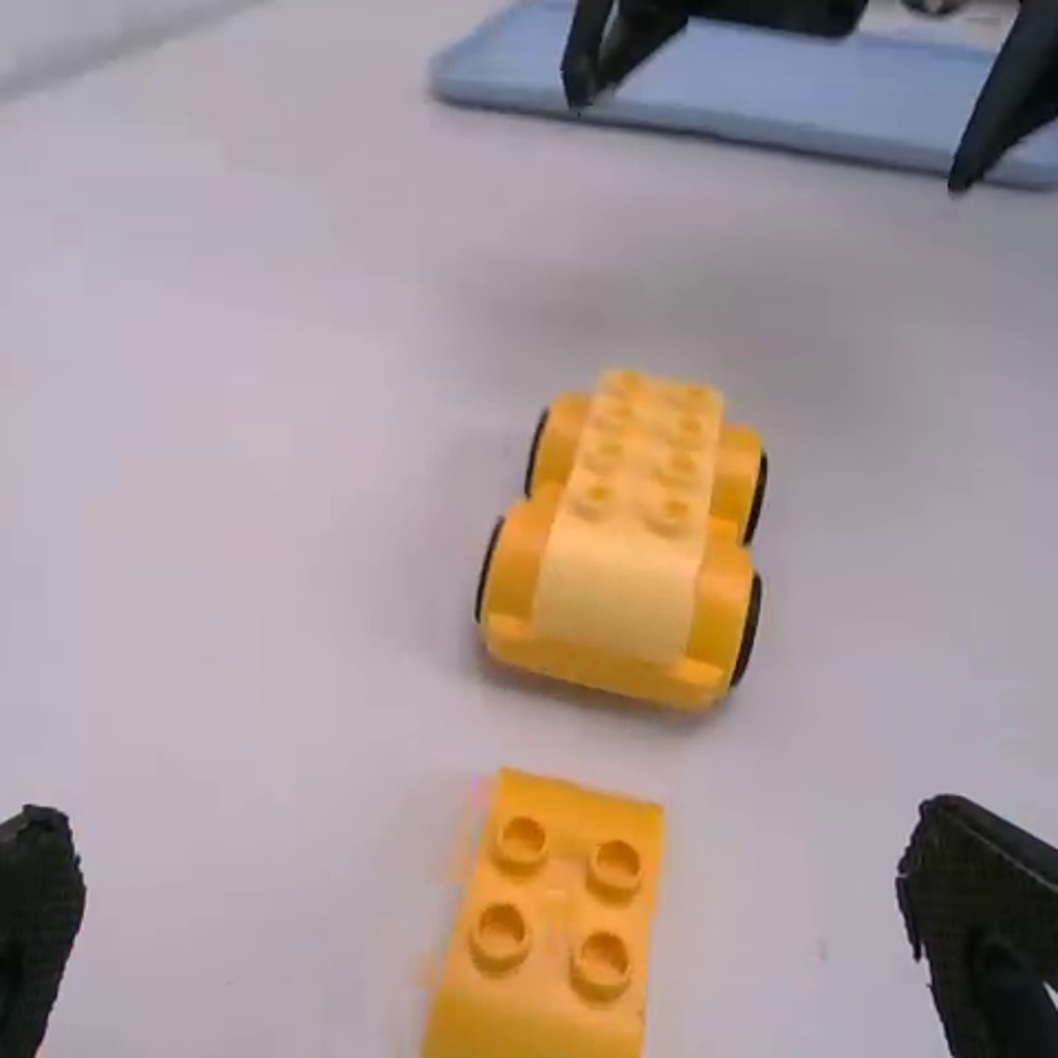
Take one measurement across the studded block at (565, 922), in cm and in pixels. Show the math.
Real span ≈ 3.1 cm
Edges: (459, 912), (648, 931)
Span in the image = √((648 - 459)² + (931 - 912)²) = 190 px
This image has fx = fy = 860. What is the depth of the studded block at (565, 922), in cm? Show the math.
Depth = focal length · real span / span in the image = 860 · 3.1 / 190 = 14.0 cm
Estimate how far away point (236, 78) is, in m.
0.534
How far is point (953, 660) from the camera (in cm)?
21.3
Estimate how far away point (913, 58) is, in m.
0.617
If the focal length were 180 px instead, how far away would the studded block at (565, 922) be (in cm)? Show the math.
Depth = focal length · real span / span in the image = 180 · 3.1 / 190 = 2.9 cm
